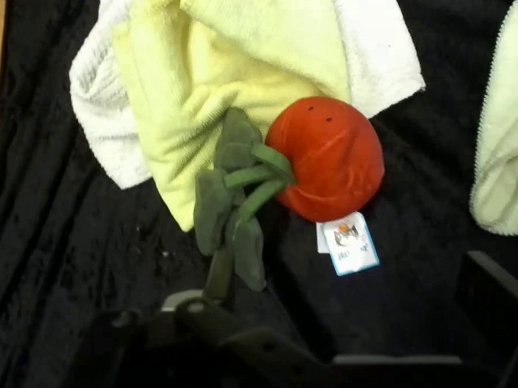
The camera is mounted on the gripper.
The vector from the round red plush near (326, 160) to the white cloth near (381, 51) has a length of 4.1 inches.
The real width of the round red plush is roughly 2.3 inches.
